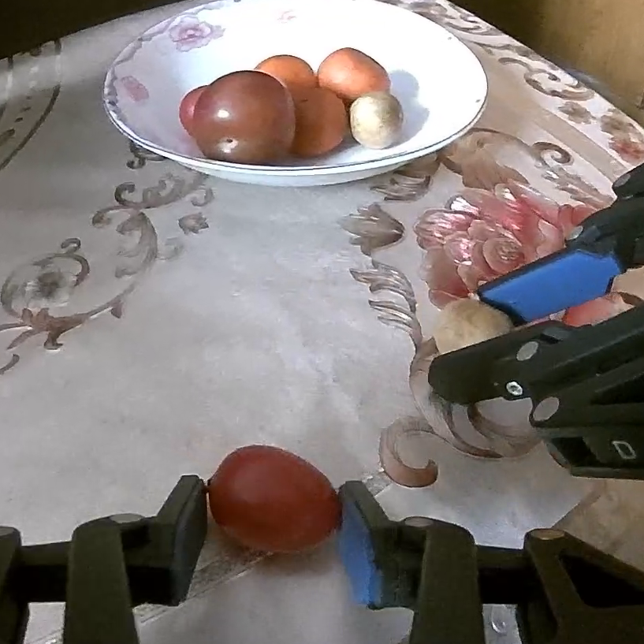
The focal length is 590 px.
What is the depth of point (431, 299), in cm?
21.4
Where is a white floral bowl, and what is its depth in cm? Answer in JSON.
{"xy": [435, 73], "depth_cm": 27.5}
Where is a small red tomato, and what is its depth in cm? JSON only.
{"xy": [265, 493], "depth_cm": 14.0}
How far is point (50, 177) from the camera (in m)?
0.26
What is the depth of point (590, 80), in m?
0.69
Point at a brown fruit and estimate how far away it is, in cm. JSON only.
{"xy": [243, 116], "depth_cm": 20.9}
